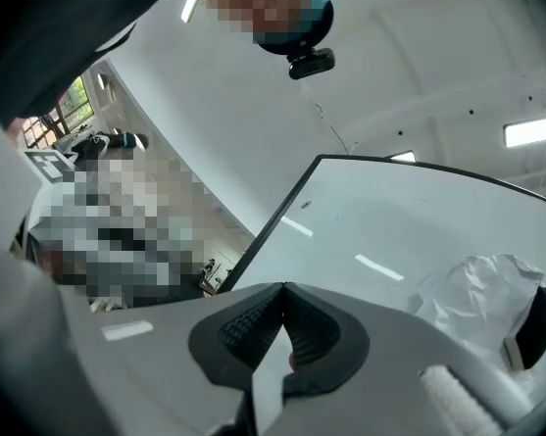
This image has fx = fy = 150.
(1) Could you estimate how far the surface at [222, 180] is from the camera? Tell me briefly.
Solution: The depth is 2.89 metres.
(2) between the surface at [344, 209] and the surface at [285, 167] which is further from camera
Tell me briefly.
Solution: It would be the surface at [285, 167].
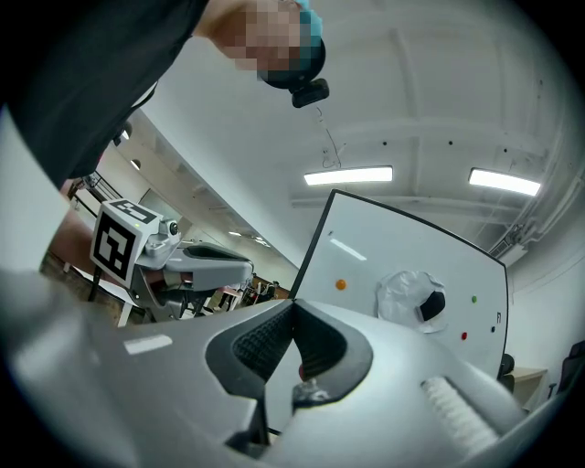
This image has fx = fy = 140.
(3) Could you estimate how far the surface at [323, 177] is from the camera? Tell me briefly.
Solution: The depth is 1.94 metres.
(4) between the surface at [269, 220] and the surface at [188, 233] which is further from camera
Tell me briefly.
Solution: It would be the surface at [188, 233].
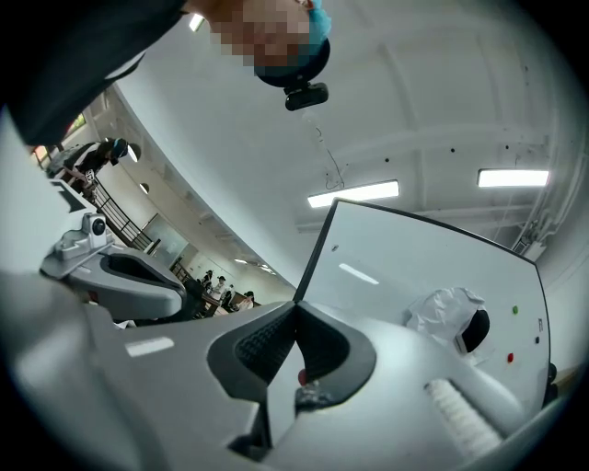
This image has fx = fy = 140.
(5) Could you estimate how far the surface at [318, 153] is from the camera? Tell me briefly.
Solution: The depth is 2.21 metres.
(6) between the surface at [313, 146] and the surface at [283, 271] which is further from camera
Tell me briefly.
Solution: It would be the surface at [283, 271].
